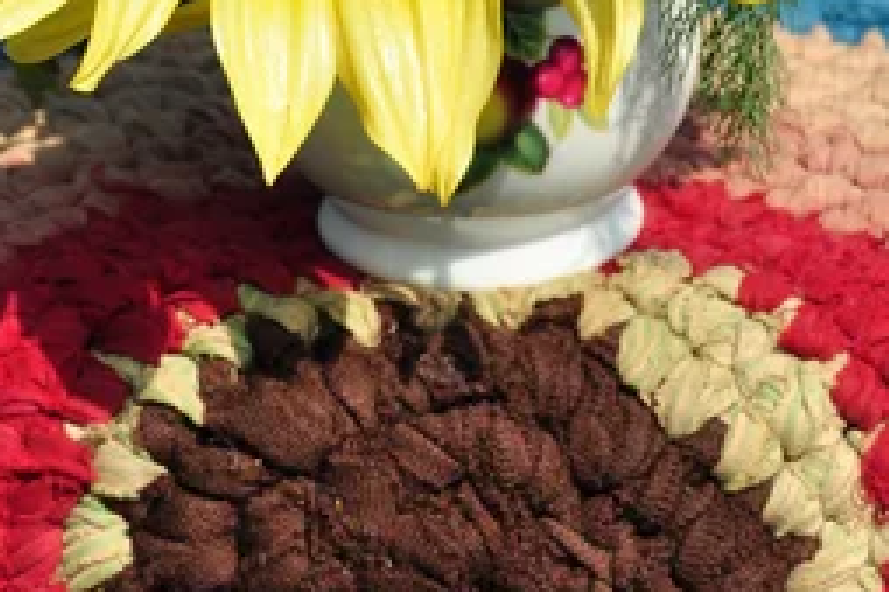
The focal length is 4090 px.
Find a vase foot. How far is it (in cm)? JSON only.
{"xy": [481, 243], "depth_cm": 73.4}
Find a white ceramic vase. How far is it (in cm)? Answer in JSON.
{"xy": [519, 155], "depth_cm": 71.5}
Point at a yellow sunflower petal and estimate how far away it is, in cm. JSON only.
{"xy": [418, 22], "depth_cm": 68.2}
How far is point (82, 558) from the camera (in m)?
0.692
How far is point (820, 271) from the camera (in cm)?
75.3
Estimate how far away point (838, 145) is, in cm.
81.5
